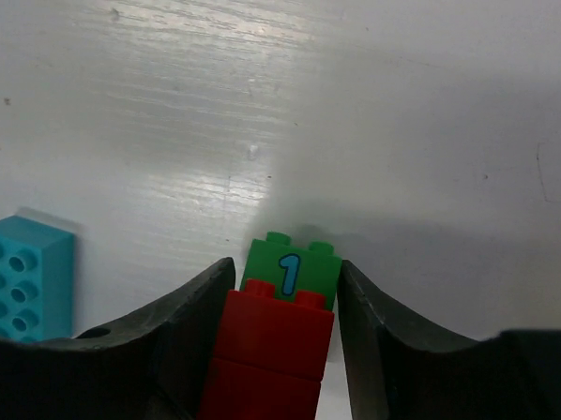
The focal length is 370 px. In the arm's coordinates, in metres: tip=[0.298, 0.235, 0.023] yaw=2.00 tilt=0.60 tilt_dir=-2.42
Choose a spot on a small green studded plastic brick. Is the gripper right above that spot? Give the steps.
Small green studded plastic brick: at (295, 269)
Spot straight below the gripper: (284, 268)
Gap right in the picture ≈ 0.008 m
Gap up in the picture ≈ 0.007 m
Picture right, in the arm's axes = (cos(yaw), sin(yaw)) = (cos(2.00), sin(2.00)) = (-0.416, 0.909)
Picture up, in the arm's axes = (-sin(yaw), cos(yaw)) = (-0.909, -0.416)
Move = gap right * picture right + gap up * picture up = 0.008 * (-0.416, 0.909) + 0.007 * (-0.909, -0.416) = (-0.010, 0.004) m
New position = tip + move = (0.298, 0.235) + (-0.010, 0.004) = (0.288, 0.239) m
Length of the move = sqrt((-0.010)^2 + 0.004^2) = 0.011 m
Lined up (within 0.02 m)? 0.011 < 0.02, so yes
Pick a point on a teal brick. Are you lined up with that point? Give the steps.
Teal brick: at (30, 252)
Spot straight below the gripper: (284, 268)
Gap right in the picture ≈ -0.109 m
Gap up in the picture ≈ 0.003 m
Picture right, in the arm's axes = (cos(yaw), sin(yaw)) = (cos(2.00), sin(2.00)) = (-0.416, 0.909)
Picture up, in the arm's axes = (-sin(yaw), cos(yaw)) = (-0.909, -0.416)
Move = gap right * picture right + gap up * picture up = -0.109 * (-0.416, 0.909) + 0.003 * (-0.909, -0.416) = (0.043, -0.100) m
New position = tip + move = (0.298, 0.235) + (0.043, -0.100) = (0.341, 0.135) m
Length of the move = sqrt(0.043^2 + (-0.100)^2) = 0.109 m
Lined up (within 0.02 m)? 0.109 >= 0.02, so no
